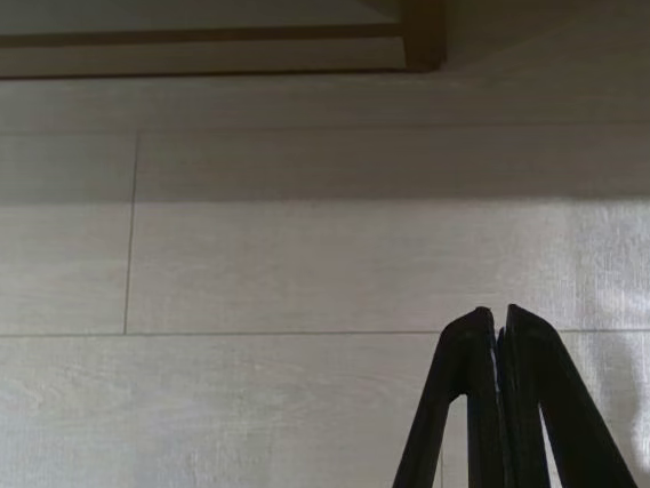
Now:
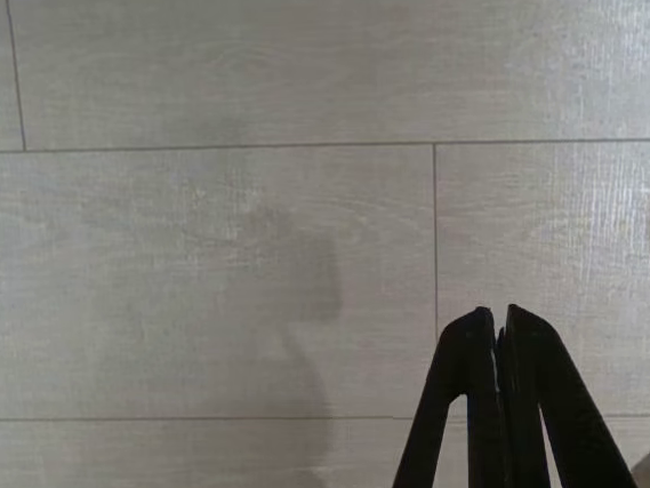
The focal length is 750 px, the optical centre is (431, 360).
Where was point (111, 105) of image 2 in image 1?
[196, 302]
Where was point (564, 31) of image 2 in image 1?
[538, 254]
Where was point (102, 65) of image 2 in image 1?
[193, 274]
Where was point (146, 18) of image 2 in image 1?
[231, 243]
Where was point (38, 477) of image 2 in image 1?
out of view
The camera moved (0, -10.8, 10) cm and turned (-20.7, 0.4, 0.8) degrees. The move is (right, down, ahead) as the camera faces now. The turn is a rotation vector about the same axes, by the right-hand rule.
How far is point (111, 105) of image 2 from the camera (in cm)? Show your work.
Same point in image 1: (196, 302)
Lens distortion: small
Corrected for the turn = (196, 302) rotated by (20.7, -0.4, -0.8) degrees = (163, 12)
Shift in y = 12 - 105 = -93 px
Pixels from centre = 12 - 360 = -348 px
Depth = (focal length * move down - pixels from centre * move ahead) / shift = (750 * (-10.8) - (-348) * 10) / (-93) = (-8100 - (-3480)) / (-93) = -4620 / (-93) = 49.7 cm
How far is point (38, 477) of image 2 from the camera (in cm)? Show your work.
Same point in image 1: out of view, so can't triangulate
Depth by eye: about 56.6 cm
